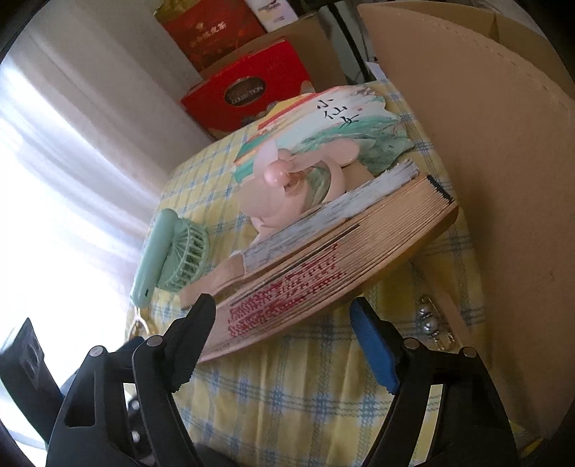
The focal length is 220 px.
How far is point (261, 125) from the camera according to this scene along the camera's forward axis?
27.0cm

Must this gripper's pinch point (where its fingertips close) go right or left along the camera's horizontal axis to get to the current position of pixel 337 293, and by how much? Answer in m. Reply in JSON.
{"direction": "right", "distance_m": 0.024}

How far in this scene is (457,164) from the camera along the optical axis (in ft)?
0.350

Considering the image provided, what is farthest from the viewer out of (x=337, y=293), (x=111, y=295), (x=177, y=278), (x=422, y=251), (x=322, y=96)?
(x=111, y=295)

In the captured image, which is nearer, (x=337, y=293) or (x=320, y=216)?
(x=337, y=293)

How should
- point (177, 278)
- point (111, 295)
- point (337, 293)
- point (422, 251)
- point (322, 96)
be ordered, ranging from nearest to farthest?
point (337, 293)
point (422, 251)
point (177, 278)
point (322, 96)
point (111, 295)

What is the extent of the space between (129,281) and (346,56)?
1060 mm

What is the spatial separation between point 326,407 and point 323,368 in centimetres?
2.6

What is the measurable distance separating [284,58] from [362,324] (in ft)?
1.790

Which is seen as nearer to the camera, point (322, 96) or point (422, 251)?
point (422, 251)

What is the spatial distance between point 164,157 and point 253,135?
0.744 feet

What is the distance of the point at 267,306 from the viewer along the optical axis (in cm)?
11.6

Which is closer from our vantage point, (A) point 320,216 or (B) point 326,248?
(B) point 326,248

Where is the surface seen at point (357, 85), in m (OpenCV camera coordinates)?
(0.099, -0.200, 0.227)

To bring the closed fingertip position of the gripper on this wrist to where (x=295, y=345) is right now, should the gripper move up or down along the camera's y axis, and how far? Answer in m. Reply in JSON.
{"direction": "down", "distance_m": 0.031}

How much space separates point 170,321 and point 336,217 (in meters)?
0.193

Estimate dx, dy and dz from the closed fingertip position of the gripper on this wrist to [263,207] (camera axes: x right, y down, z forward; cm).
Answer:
(-1.5, -6.0, 3.8)

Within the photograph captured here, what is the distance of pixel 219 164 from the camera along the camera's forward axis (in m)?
0.286

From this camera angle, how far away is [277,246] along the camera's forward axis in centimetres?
13.8

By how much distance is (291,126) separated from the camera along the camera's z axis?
23.7 cm

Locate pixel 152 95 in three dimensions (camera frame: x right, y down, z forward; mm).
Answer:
(-279, -307, 342)

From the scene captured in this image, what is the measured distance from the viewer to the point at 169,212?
0.206 metres

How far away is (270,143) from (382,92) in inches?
6.01

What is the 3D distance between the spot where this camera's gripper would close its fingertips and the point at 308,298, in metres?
0.030

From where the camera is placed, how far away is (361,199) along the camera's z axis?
0.114 metres

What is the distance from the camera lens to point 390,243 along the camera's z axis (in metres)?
0.087

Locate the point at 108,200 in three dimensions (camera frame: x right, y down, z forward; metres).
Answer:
(-0.338, -0.073, 0.330)
